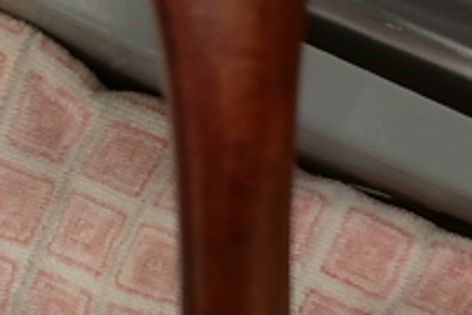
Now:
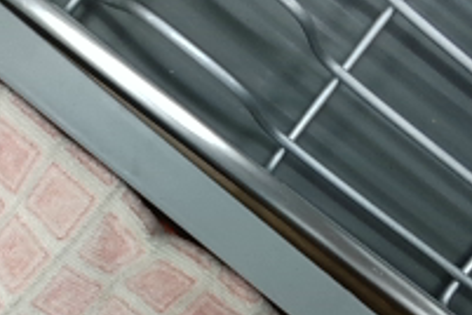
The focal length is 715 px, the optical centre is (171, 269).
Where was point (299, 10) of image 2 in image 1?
out of view
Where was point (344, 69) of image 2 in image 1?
out of view
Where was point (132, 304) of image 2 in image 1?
[99, 194]
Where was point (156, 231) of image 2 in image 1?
[98, 88]
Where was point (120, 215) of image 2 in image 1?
[46, 71]
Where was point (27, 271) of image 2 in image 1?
out of view
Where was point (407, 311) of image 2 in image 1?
[448, 71]
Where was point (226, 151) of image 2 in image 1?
out of view
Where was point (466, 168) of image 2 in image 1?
out of view
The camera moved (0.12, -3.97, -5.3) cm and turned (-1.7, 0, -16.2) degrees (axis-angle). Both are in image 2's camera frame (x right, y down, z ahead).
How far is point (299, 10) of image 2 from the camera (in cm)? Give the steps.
In image 1: out of view, so can't triangulate
Depth by eye ≈ 25.3 cm
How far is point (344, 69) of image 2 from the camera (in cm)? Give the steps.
In image 1: out of view, so can't triangulate
Depth by eye ≈ 27.5 cm
